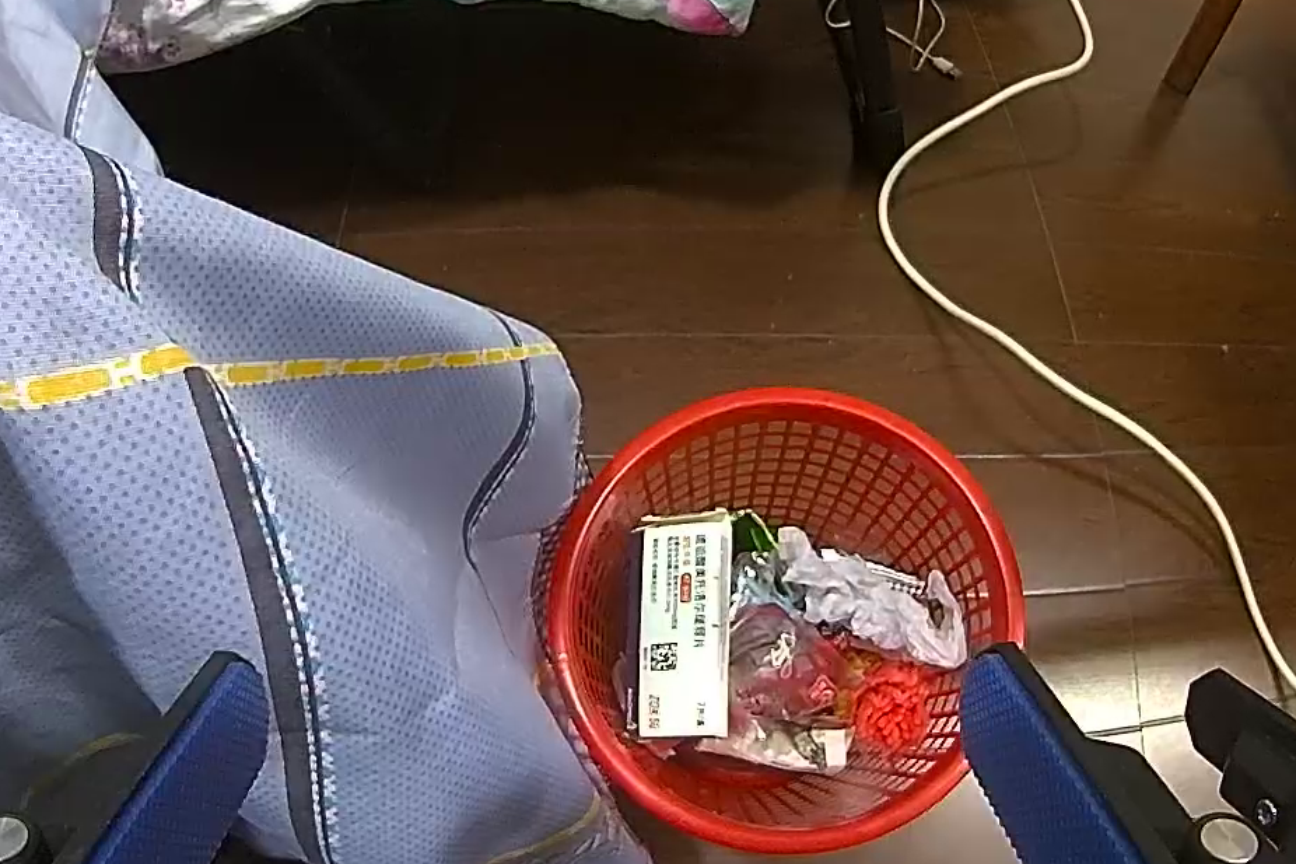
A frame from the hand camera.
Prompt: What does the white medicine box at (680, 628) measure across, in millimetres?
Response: 44 millimetres.

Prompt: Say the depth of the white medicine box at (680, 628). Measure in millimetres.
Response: 387 millimetres.

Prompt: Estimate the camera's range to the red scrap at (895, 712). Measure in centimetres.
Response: 37.3 centimetres.

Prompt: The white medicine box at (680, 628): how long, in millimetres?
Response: 106 millimetres.

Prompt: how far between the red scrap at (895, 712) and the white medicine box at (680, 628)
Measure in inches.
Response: 4.3 inches.

